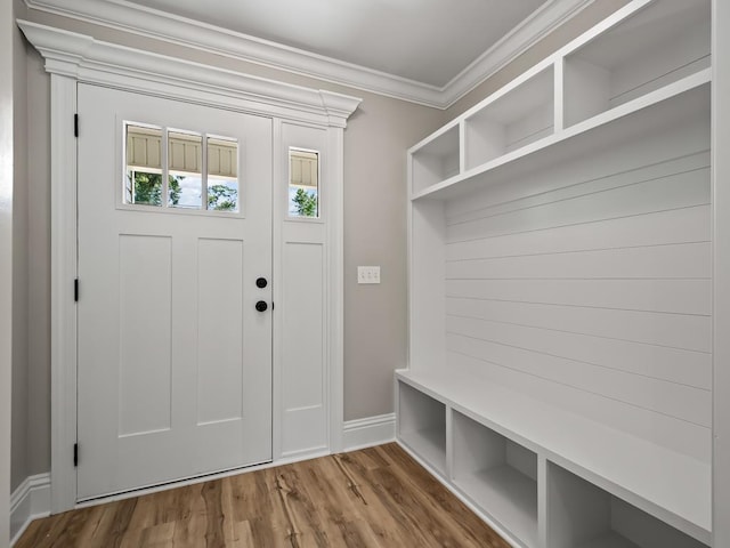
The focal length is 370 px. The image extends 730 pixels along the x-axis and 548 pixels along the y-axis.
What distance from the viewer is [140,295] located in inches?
74.9

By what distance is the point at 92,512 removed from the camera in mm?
1750

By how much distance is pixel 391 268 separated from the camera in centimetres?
253

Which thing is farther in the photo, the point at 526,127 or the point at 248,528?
the point at 526,127

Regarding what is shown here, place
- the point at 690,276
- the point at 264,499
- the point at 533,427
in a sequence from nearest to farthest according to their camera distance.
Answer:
1. the point at 690,276
2. the point at 533,427
3. the point at 264,499

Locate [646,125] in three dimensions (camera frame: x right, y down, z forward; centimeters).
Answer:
(100, -53, 132)

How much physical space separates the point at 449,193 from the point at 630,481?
1676mm

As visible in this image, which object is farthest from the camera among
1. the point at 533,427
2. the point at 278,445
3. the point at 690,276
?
the point at 278,445

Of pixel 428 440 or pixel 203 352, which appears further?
pixel 428 440

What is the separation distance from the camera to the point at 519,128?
2.04 m

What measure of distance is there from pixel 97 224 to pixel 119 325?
51 centimetres

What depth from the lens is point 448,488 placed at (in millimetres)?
1932

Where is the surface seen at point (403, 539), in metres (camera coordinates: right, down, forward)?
(0.16, 1.12, 1.57)

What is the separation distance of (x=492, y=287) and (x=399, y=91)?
1.46 metres

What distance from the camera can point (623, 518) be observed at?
4.95 ft

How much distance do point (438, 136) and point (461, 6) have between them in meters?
0.63

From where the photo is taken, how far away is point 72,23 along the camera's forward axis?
5.90ft

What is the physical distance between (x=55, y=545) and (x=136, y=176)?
167 cm

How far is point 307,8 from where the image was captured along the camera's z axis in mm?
1875

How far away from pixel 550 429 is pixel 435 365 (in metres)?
1.06

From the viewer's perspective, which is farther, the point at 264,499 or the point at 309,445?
the point at 309,445

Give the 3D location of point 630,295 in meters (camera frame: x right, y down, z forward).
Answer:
(1.07, 0.08, 1.49)

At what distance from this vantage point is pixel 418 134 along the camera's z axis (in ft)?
8.64
